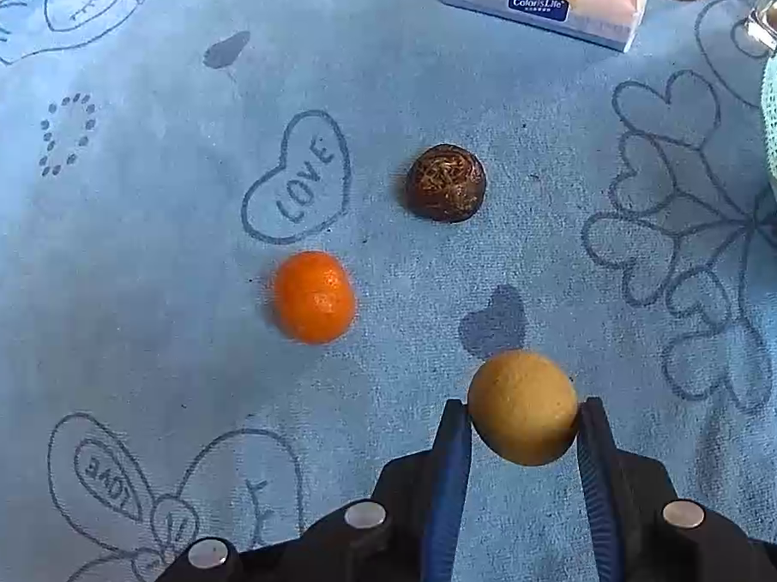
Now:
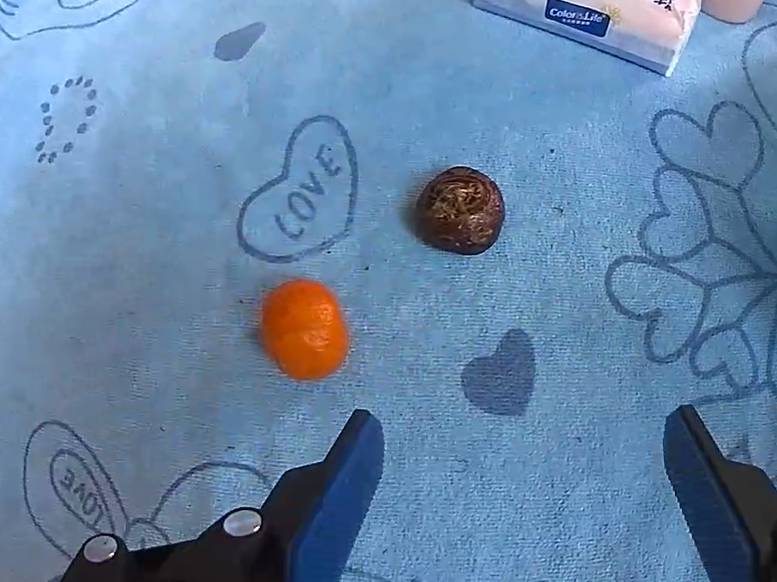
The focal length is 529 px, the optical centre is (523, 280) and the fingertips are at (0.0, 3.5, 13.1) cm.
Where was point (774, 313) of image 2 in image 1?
[742, 256]
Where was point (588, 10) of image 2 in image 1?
out of view
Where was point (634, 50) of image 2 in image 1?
[592, 30]
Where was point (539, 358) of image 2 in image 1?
[528, 309]
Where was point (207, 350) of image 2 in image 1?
[223, 328]
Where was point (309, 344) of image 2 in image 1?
[320, 312]
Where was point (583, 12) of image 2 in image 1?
[543, 0]
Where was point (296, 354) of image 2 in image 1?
[308, 323]
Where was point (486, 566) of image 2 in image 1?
[496, 503]
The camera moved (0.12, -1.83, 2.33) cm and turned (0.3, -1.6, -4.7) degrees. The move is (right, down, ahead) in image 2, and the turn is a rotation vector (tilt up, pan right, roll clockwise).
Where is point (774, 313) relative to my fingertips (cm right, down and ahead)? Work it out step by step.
Match in image 1: (742, 256)
Lens distortion: too large to triangulate
Estimated depth ≈ 24.5 cm
Right of the camera ≈ 12.7 cm
Down from the camera ≈ 1.7 cm
Offset = (right, down, depth) - fingertips = (12.7, 1.7, 24.5) - (0.0, 3.5, 13.1) = (12.7, -1.8, 11.4) cm
Between the fingers? no
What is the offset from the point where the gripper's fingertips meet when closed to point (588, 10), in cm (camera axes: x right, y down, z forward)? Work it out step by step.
Match in image 1: out of view, so can't triangulate
Estimated depth ≈ 26.9 cm
Right of the camera ≈ 3.7 cm
Down from the camera ≈ -15.2 cm
Offset = (right, down, depth) - fingertips = (3.7, -15.2, 26.9) - (0.0, 3.5, 13.1) = (3.7, -18.7, 13.8) cm
Between the fingers? no
